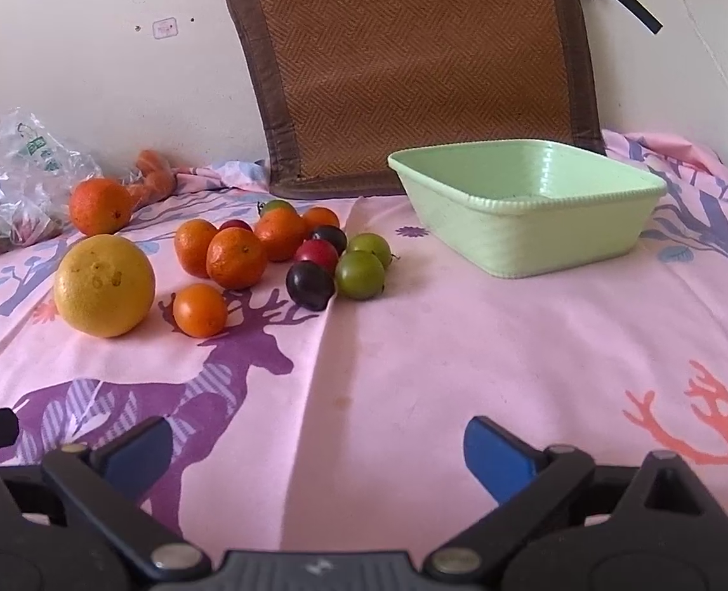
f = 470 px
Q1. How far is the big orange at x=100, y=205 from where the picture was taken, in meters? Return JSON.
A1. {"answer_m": 0.408}

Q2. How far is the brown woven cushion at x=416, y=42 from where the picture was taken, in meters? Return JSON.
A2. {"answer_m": 0.460}

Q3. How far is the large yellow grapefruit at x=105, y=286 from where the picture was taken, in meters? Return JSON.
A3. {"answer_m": 0.237}

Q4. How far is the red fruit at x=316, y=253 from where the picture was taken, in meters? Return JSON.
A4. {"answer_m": 0.288}

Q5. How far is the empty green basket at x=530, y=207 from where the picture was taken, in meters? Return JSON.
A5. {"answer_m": 0.238}

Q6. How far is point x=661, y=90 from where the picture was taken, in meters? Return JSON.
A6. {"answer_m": 0.460}

